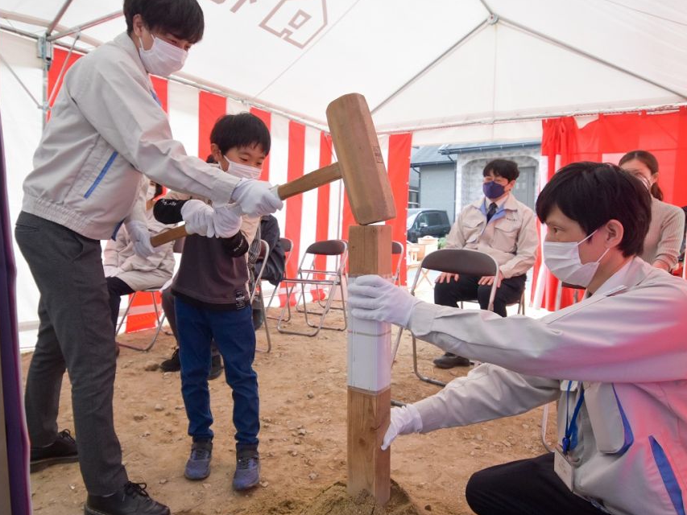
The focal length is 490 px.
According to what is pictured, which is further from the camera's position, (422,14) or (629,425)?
(422,14)

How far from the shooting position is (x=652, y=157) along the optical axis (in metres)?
2.95

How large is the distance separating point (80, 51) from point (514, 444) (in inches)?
161

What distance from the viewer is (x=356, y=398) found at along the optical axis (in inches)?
48.3

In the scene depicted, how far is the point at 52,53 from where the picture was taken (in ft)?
11.8

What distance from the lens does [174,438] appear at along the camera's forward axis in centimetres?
234

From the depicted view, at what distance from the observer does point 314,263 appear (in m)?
6.37

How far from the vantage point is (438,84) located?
5750 millimetres

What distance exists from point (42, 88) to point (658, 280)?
13.3ft

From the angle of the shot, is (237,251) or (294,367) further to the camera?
(294,367)

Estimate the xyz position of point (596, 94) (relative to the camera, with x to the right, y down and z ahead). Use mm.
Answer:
(2682, -1734, 5239)

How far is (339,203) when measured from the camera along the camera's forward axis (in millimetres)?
6805

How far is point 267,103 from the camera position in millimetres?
5407

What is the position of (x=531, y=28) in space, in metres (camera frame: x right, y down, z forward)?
(1.83, -2.23, 4.77)

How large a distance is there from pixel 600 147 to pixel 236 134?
196 inches

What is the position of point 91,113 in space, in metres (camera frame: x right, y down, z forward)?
(-0.72, -0.41, 1.37)

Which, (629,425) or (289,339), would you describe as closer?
(629,425)

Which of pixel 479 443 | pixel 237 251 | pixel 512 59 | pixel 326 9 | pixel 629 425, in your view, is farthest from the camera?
pixel 512 59

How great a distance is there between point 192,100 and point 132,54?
340 centimetres

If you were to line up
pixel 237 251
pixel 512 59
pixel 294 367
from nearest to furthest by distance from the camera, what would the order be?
pixel 237 251
pixel 294 367
pixel 512 59

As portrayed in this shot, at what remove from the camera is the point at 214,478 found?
1958 mm

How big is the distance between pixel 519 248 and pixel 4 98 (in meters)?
3.89

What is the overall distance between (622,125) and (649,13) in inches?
73.4
